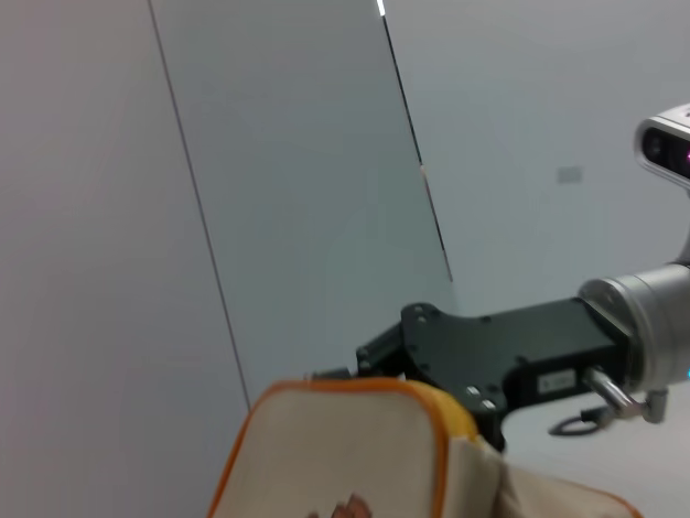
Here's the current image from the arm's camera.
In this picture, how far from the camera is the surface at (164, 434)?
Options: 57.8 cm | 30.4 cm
57.8 cm
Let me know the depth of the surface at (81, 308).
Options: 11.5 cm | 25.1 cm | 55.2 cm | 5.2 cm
55.2 cm
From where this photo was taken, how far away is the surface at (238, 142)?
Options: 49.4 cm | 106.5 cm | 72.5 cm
72.5 cm
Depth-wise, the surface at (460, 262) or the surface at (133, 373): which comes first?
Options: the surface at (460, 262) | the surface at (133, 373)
the surface at (133, 373)
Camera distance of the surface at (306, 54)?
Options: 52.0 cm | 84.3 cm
84.3 cm
